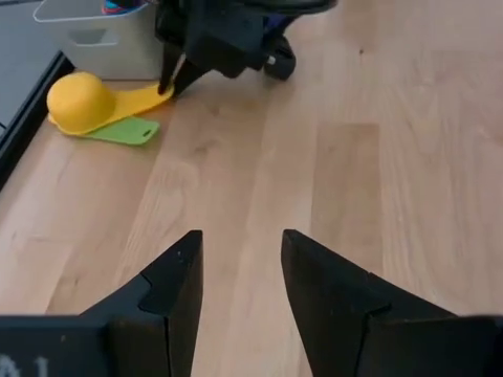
Prompt: Which direction, left or right, aligns the end effector with the light grey basket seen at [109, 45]?
(1) left
(2) right
Response: (1)

Prompt: Forward distance along the gripper's pointing direction, fingertips to the light grey basket?
(1) 175 mm
(2) 69 mm
(3) 280 mm
(4) 110 mm
Response: (3)

Prompt: Say whether I should move up or down, in my camera's view, to point at the light grey basket.
(1) down
(2) up
Response: (2)

